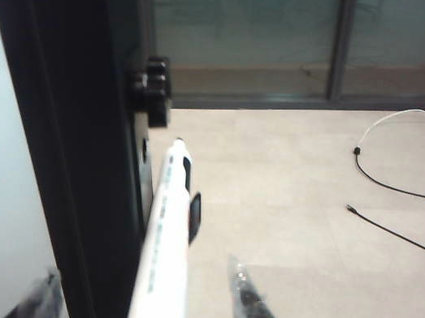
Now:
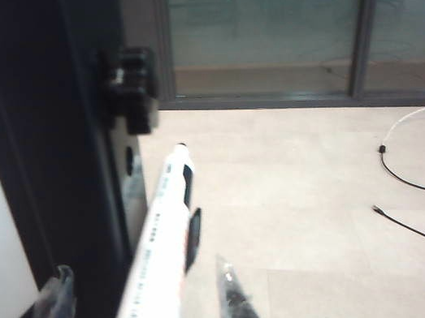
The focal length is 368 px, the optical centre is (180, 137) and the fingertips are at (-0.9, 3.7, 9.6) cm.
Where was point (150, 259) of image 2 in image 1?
[161, 232]
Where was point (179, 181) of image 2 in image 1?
[181, 170]
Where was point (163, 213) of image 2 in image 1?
[169, 196]
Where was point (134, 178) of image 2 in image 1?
[144, 166]
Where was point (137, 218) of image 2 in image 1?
[147, 200]
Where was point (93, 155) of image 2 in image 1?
[121, 142]
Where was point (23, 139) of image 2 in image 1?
[65, 127]
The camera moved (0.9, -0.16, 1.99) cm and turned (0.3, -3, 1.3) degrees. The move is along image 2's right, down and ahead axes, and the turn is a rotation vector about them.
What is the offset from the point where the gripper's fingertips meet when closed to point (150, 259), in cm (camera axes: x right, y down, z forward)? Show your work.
Same point in image 1: (161, 232)
Lens distortion: small
Without the rotation = (161, 232) rotated by (-0.3, 3, -1.3) degrees = (182, 234)
Shift in x = 182 - 150 = 32 px
Pixels from centre = 182 - 180 = 2 px
Depth = (focal length · move right - pixels from centre · move ahead) / shift = (368 · 0.9 - 2 · 1.99) / 32 = (331.2 - 3.98) / 32 = 327.22 / 32 = 10.2 cm
Right of the camera = (x - centre x) · depth / focal length = (150 - 180) · 10.2 / 368 = -0.8 cm
Down from the camera = (y - centre y) · depth / focal length = (259 - 137) · 10.2 / 368 = 3.4 cm
From the fingertips = (right, down, depth) - fingertips = (-0.8, 3.4, 10.2) - (-0.9, 3.7, 9.6) = (0.1, -0.3, 0.6) cm
Is that point where the fingertips would close? maybe
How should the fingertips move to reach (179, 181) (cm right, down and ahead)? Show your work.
Same point in image 1: (181, 170)
Lens distortion: small
Without the rotation = (181, 170) rotated by (-0.3, 3, -1.3) degrees = (201, 172)
Shift in x = 201 - 179 = 22 px
Pixels from centre = 201 - 180 = 21 px
Depth = (focal length · move right - pixels from centre · move ahead) / shift = (368 · 0.9 - 21 · 1.99) / 22 = (331.2 - 41.79) / 22 = 289.41 / 22 = 13.2 cm
Right of the camera = (x - centre x) · depth / focal length = (179 - 180) · 13.2 / 368 = 0.0 cm
Down from the camera = (y - centre y) · depth / focal length = (181 - 137) · 13.2 / 368 = 1.6 cm
From the fingertips = (right, down, depth) - fingertips = (0.0, 1.6, 13.2) - (-0.9, 3.7, 9.6) = (0.9, -2.1, 3.6) cm
Is that point where the fingertips would close? no
